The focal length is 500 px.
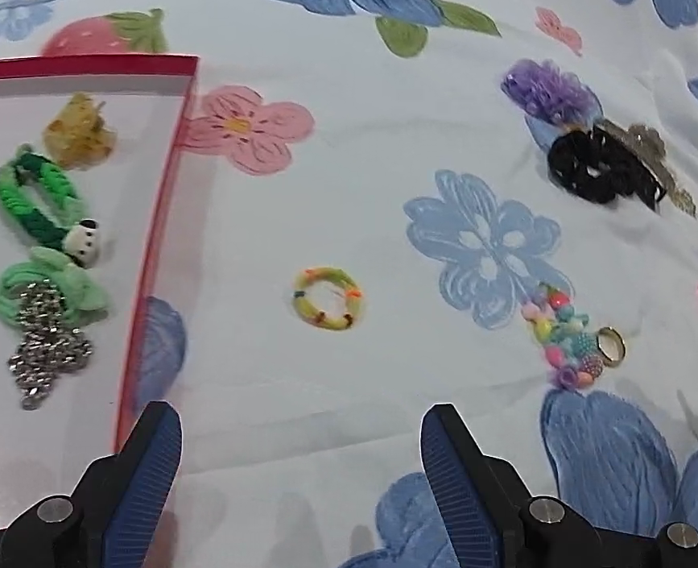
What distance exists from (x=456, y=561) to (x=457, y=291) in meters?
0.136

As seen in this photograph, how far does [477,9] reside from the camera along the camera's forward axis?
0.490m

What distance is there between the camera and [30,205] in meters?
0.203

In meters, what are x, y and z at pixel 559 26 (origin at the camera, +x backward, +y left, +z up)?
(-0.548, -0.282, 0.334)

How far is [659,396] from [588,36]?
0.527 m

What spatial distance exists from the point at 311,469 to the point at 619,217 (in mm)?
296

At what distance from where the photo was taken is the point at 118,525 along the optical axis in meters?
0.071

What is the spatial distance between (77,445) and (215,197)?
0.463ft

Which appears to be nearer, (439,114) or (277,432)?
(277,432)

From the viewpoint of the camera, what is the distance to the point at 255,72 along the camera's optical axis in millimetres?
315

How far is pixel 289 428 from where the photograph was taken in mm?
185

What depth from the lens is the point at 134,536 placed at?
76 millimetres

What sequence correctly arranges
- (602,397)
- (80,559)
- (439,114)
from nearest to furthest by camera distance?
1. (80,559)
2. (602,397)
3. (439,114)

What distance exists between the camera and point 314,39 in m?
0.349

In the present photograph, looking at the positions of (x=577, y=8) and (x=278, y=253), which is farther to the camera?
(x=577, y=8)

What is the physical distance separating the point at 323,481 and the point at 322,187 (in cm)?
15.8

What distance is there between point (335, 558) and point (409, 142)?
9.72 inches

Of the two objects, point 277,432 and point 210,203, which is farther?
point 210,203

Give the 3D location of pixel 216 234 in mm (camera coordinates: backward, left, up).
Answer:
(-234, 63, 24)

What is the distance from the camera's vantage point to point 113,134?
10.07 inches

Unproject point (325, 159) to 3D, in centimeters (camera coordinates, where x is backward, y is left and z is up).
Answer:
(-28.4, 1.3, 7.3)

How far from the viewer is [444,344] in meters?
0.230

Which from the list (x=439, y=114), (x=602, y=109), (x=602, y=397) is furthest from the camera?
(x=602, y=109)
